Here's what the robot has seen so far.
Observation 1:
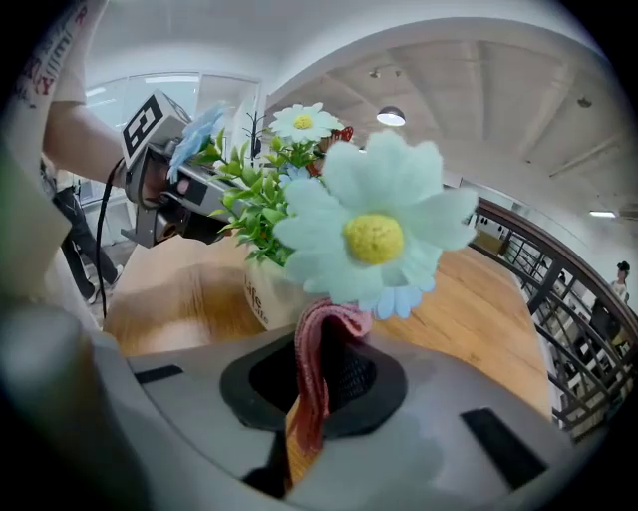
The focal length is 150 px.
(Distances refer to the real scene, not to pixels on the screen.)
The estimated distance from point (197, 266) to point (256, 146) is 239 cm.
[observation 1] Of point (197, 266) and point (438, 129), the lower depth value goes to point (197, 266).
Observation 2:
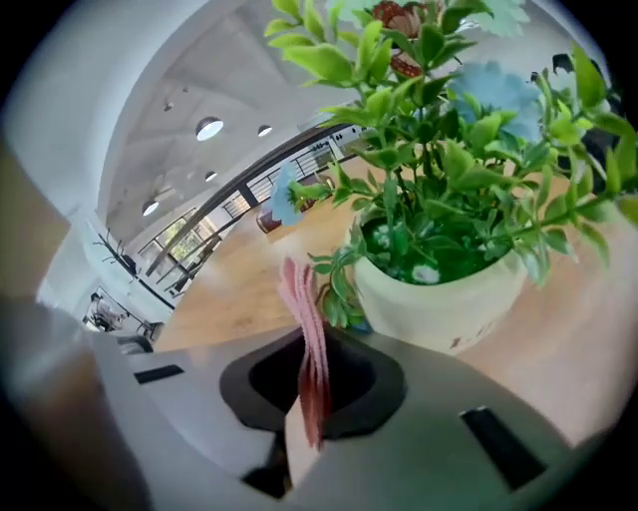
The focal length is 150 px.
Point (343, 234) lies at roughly 23 cm from the camera.
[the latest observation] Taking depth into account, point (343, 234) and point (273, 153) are 78 cm apart.
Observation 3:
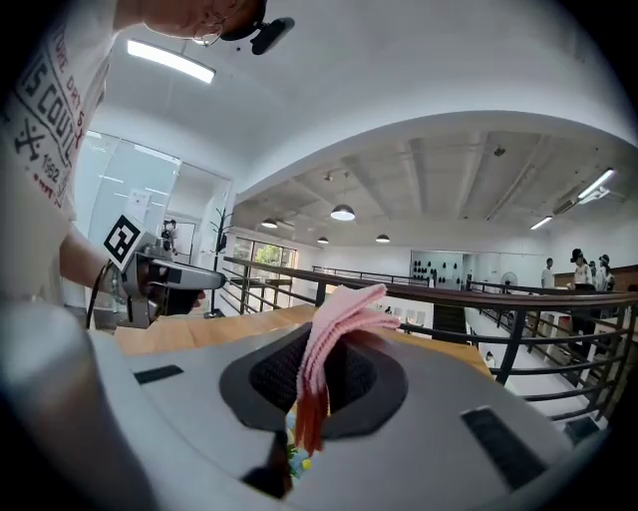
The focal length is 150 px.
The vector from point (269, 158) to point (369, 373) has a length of 244 cm.
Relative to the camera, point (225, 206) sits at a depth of 221 cm.
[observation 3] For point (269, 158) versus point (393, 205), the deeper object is point (393, 205).
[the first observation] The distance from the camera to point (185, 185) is 10 cm.
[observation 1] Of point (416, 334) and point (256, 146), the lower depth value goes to point (416, 334).
